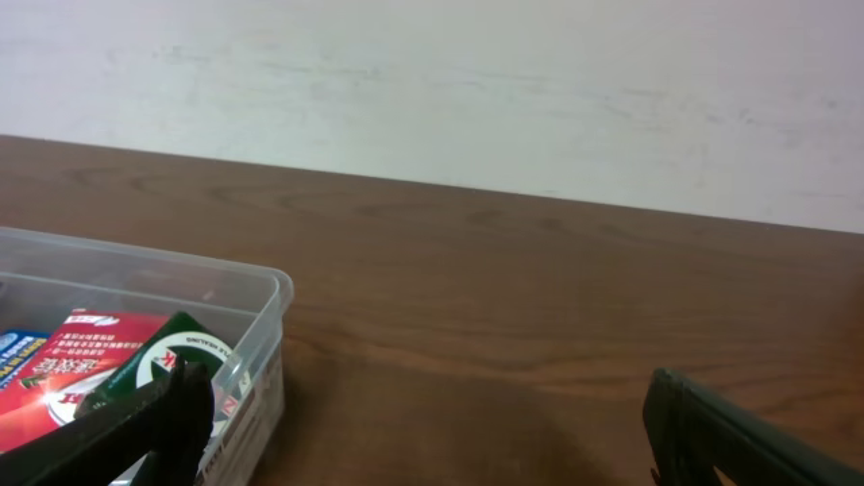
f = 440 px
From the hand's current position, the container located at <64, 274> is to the left.
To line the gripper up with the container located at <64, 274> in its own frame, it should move 225 millimeters to the left and 58 millimeters down.
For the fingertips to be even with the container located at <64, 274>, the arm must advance 161 millimeters.
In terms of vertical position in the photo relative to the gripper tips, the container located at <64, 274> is further up.
